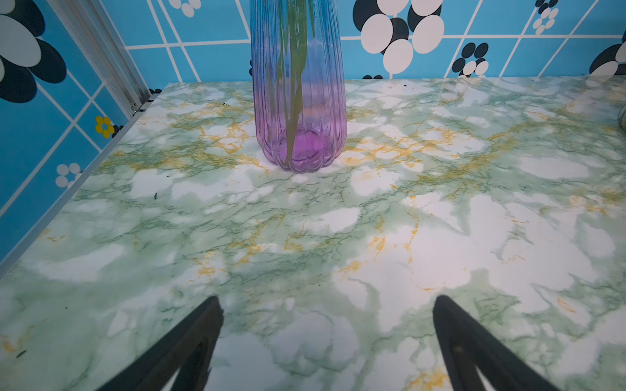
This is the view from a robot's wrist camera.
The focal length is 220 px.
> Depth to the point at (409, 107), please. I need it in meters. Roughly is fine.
0.36 m.
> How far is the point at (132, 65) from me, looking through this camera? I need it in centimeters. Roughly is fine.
37 cm, roughly.
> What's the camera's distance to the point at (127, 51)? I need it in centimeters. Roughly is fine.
It's roughly 36 cm from the lens.
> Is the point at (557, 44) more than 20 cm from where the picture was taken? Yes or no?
yes
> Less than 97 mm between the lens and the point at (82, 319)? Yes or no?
no
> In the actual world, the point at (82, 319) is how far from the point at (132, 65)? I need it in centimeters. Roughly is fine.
Straight line: 39 cm.
